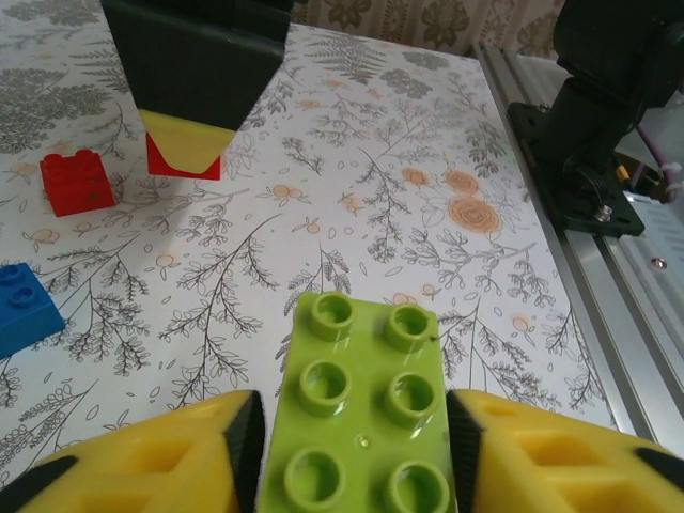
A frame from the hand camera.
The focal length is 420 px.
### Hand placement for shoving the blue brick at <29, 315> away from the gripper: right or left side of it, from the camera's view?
right

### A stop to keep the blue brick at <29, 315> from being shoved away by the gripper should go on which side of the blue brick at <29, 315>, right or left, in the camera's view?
left

